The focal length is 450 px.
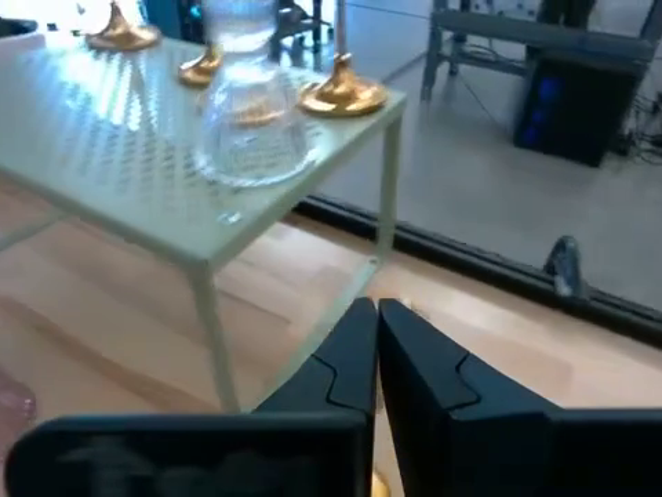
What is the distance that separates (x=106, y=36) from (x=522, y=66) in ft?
8.956

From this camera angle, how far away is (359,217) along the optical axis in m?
0.445

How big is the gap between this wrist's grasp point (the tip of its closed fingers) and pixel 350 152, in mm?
195

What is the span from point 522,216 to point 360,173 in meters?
0.786

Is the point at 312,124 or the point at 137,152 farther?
the point at 312,124

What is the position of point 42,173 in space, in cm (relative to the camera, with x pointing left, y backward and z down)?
(15.5, -24.2, -4.0)

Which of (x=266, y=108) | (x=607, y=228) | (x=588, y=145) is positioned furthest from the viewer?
(x=588, y=145)

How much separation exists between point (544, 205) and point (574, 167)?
0.462 meters

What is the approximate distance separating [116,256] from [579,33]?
2.598m

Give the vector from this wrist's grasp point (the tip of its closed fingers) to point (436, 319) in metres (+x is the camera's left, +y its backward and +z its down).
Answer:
(-0.074, -0.260, 0.041)

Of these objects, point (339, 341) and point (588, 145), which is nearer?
point (339, 341)

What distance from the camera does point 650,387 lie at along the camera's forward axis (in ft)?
1.060

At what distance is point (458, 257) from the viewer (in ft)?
1.329

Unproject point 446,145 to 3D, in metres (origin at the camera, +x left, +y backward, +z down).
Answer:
(-0.636, -2.450, -0.567)

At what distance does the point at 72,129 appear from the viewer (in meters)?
0.285

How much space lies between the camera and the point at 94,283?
39.1cm

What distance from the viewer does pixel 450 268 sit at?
0.414 metres

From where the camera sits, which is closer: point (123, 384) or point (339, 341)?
point (339, 341)

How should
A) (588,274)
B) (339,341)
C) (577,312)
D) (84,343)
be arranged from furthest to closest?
(588,274) > (577,312) > (84,343) > (339,341)

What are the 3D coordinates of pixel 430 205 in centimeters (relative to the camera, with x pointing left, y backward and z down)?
(-45.3, -201.6, -19.7)

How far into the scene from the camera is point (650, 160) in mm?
2380

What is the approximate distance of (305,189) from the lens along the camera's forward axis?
0.250 m

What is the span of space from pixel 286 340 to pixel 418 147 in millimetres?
2235

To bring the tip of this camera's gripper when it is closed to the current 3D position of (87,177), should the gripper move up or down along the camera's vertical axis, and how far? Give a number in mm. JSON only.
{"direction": "up", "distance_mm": 56}

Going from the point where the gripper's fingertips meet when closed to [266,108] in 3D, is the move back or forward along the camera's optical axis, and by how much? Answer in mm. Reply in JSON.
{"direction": "forward", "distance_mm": 124}

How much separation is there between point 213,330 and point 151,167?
99mm

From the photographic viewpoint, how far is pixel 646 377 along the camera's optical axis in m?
0.330
